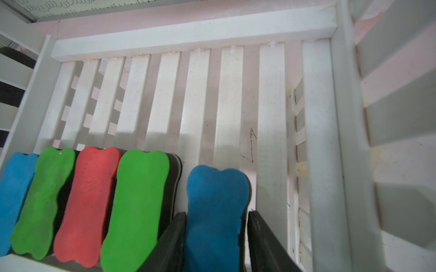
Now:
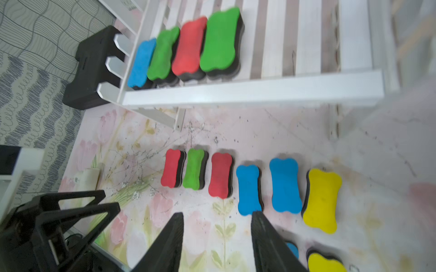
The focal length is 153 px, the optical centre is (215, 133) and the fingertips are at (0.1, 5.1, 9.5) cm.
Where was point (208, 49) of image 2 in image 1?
[115, 231]
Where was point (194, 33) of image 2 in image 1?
[97, 182]
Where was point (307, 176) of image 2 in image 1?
out of view
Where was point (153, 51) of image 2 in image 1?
[28, 188]
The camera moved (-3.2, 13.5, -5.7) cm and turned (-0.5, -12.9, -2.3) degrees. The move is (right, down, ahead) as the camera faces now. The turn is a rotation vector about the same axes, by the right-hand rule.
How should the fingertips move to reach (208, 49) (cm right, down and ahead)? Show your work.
In image 1: (115, 231)
Lens distortion: small
Without the rotation = (115, 231) rotated by (0.5, 12.9, 2.3) degrees = (156, 216)
Disparity in y = 216 - 49 = 167 px
Pixels from centre = 216 - 133 = 83 px
Depth = (focal length * move down - pixels from centre * move ahead) / disparity = (153 * 13.5 - 83 * (-5.7)) / 167 = (2065.5 - (-473.1)) / 167 = 2538.6 / 167 = 15.2 cm
Right of the camera: about -0.7 cm
Down from the camera: about -7.7 cm
Offset = (right, down, depth) - fingertips = (-0.7, -7.7, 15.2) - (0.1, 5.1, 9.5) = (-0.8, -12.8, 5.7) cm
Would closing now pinch that exact spot? no
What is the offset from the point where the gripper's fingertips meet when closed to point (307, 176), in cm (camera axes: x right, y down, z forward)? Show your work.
In image 1: out of view, so can't triangulate
Depth: about 21.3 cm
Right of the camera: about 12.9 cm
Down from the camera: about 5.6 cm
Offset = (right, down, depth) - fingertips = (12.9, 5.6, 21.3) - (0.1, 5.1, 9.5) = (12.8, 0.5, 11.8) cm
Would closing now pinch that exact spot? no
